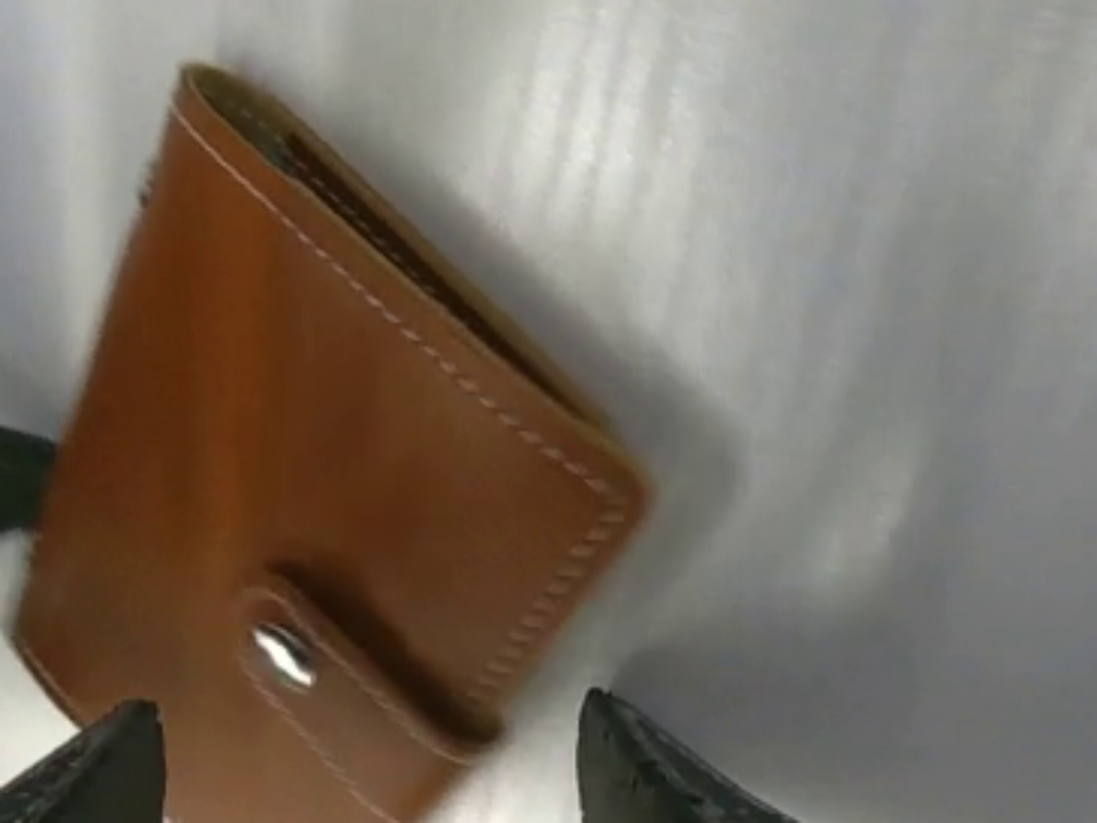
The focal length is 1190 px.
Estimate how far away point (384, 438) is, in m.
0.139
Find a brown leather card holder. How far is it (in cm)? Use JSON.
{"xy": [336, 504], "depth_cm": 14.7}
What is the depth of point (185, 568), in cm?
16.9
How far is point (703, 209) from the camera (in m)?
0.120
